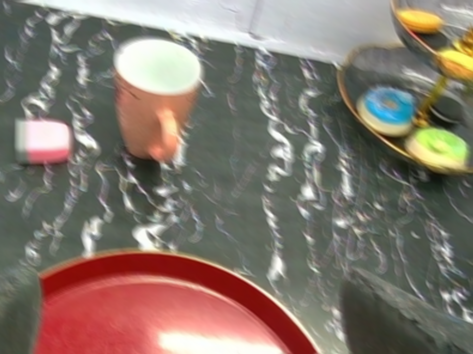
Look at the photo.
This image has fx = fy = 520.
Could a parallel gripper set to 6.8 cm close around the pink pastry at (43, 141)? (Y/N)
Y

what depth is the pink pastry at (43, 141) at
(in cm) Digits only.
51.1

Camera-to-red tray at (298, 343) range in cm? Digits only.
43.2

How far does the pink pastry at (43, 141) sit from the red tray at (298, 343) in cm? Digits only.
30.8

